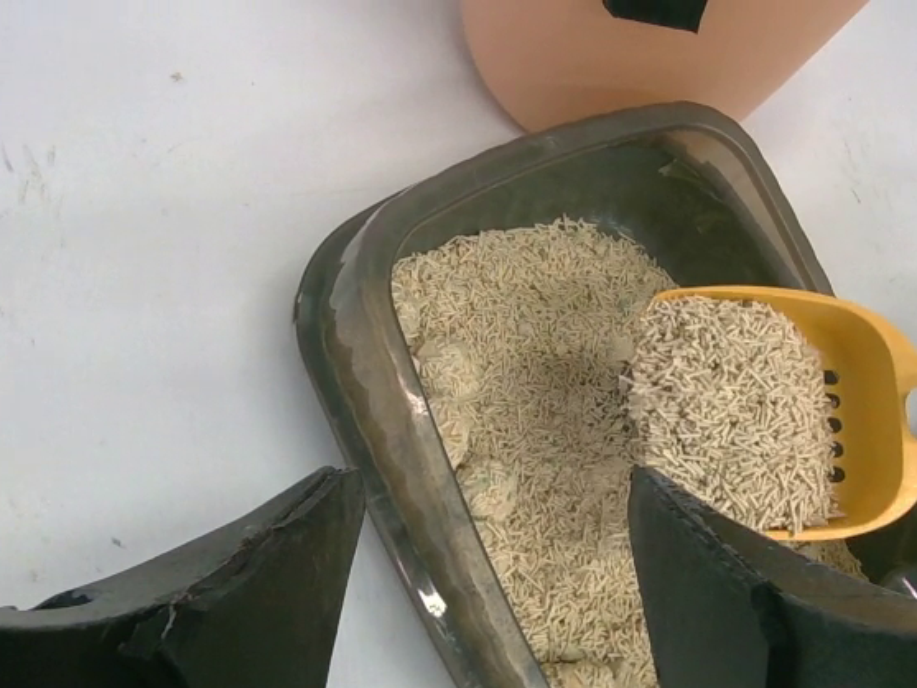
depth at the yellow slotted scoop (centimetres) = 25.2
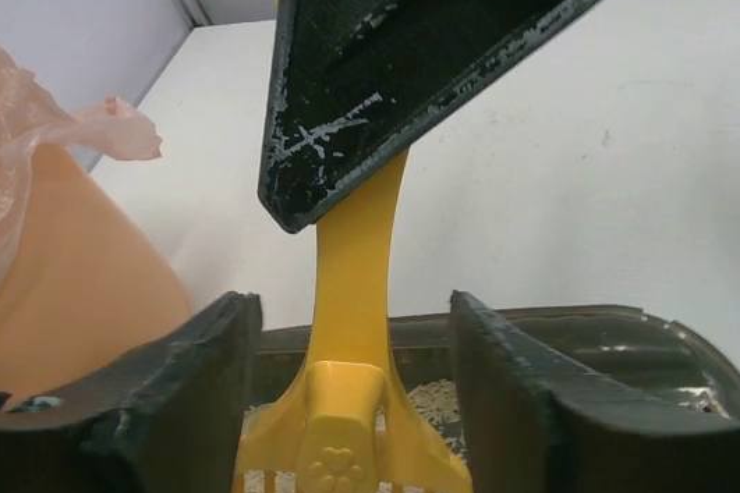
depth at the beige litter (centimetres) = 32.6
